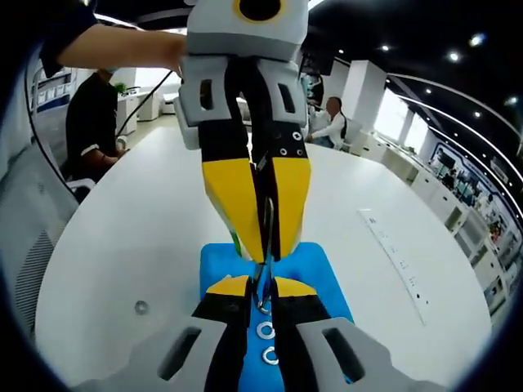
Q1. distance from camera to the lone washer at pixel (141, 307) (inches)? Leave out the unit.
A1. 4.6

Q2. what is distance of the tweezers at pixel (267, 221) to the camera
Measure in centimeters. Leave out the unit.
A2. 8.0

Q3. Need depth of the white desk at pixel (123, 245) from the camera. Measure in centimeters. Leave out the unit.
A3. 16.5

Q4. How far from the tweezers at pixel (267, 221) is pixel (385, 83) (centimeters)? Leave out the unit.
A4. 569.1

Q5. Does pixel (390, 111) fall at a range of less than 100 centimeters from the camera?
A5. no

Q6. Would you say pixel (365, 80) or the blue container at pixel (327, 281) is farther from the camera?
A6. pixel (365, 80)

